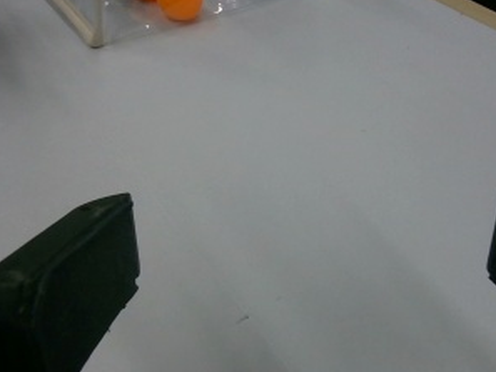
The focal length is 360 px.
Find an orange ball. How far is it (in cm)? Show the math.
Pixel: (184, 10)
Endpoints: (157, 3), (202, 3)
Size in the image = 202 - 157 = 45 px
Actual size ≈ 3.9 cm
Depth = focal length × actual size / size in the image = 360 × 3.9 / 45 = 31.2 cm
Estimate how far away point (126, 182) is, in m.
0.209
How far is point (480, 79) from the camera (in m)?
0.310
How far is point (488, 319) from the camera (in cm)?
17.7
